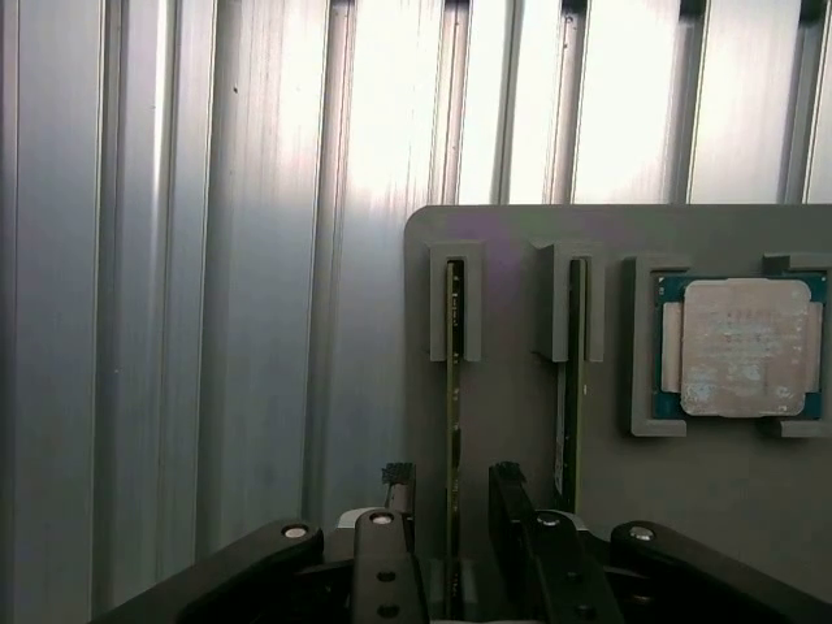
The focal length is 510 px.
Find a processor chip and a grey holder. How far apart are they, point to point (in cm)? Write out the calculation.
Processor chip: pixel (744, 345), depth ≈ 15.8 cm
Grey holder: pixel (558, 306), depth ≈ 15.3 cm
Gap across the image ≈ 6.1 cm
Depth gap = 15.8 - 15.3 = 0.5 cm
Straight-line distance = √(gap across the image² + depth gap²) = √(6.1² + 0.5²) = 6.1 cm
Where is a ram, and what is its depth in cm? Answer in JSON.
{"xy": [453, 389], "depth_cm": 15.7}
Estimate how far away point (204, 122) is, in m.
0.18
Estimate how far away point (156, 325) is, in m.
0.19
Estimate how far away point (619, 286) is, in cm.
17.1
